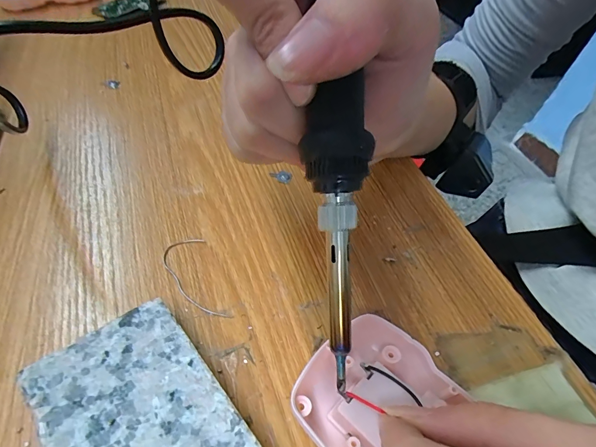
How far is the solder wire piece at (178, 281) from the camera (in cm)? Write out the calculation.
Edges: (186, 239), (213, 317)
Physical size: about 4.0 cm
Size in pixels = sqrt((213 - 186)^2 + (317 - 239)^2) = 83 px
Focal length: about 340 px
Depth = focal length * physical size / size in pixels = 340 * 4.0 / 83 = 16.4 cm
